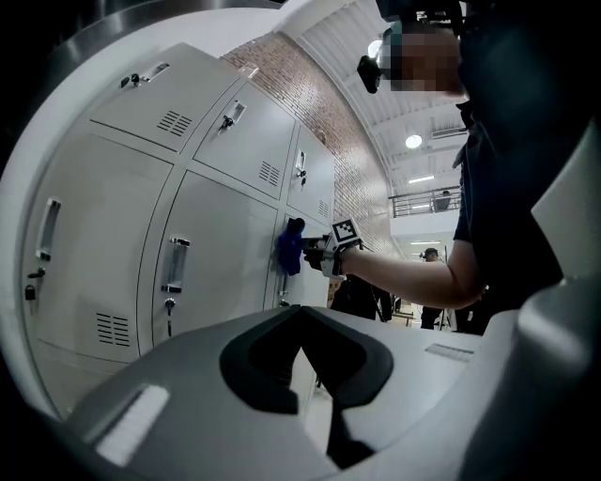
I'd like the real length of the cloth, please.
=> 0.169 m
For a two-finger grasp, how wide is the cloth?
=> 0.075 m
